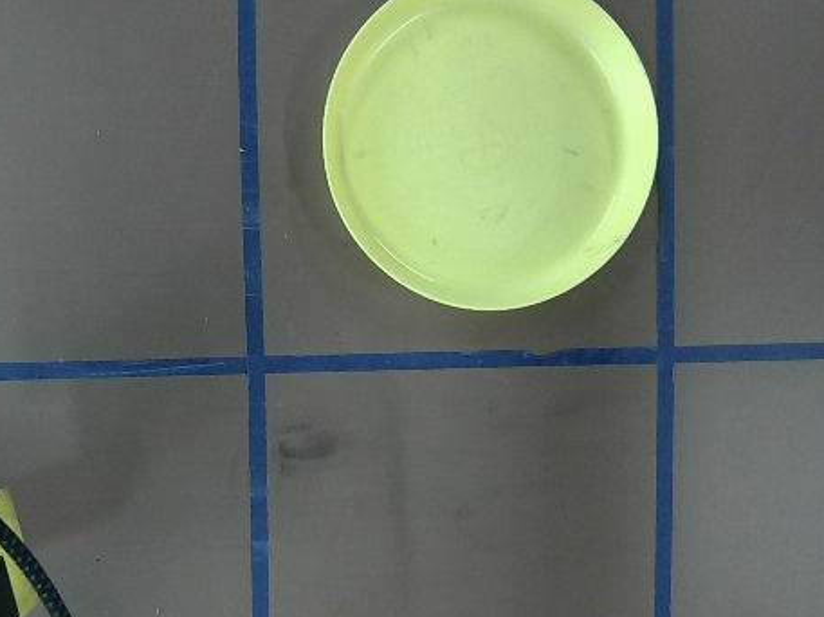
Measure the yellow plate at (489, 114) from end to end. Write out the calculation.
Real size ≈ 18.4 cm
Endpoints: (370, 257), (609, 18)
Size in pixels = sqrt((609 - 370)^2 + (257 - 18)^2) = 338 px
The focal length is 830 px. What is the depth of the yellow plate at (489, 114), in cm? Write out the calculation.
Depth = focal length * real size / size in pixels = 830 * 18.4 / 338 = 45.2 cm
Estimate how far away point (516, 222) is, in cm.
47.3
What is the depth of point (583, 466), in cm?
49.0
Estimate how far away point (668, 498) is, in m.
0.49
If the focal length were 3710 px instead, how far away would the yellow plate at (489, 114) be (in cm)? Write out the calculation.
Depth = focal length * real size / size in pixels = 3710 * 18.4 / 338 = 202.0 cm
